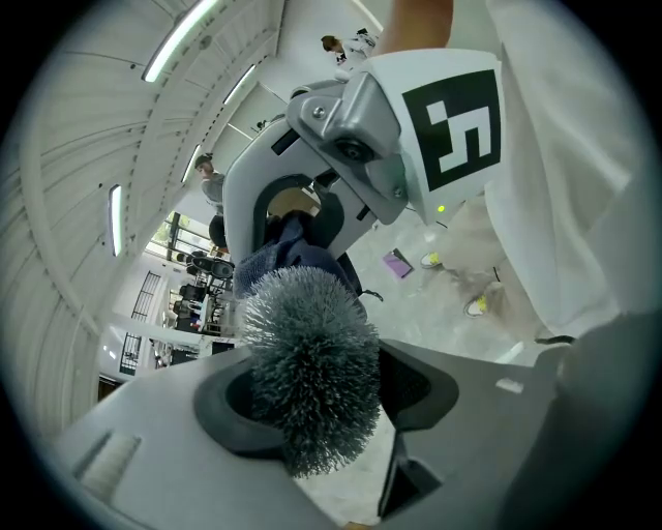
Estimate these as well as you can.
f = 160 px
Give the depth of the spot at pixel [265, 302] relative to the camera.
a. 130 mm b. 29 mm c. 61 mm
c
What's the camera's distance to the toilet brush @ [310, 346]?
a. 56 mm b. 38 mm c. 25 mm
a
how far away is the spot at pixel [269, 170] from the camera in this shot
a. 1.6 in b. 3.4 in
b
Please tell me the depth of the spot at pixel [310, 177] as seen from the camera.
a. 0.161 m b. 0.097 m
b
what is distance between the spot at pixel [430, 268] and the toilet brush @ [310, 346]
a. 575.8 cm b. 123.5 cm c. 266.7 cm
b
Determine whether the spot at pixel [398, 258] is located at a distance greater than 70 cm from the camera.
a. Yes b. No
a
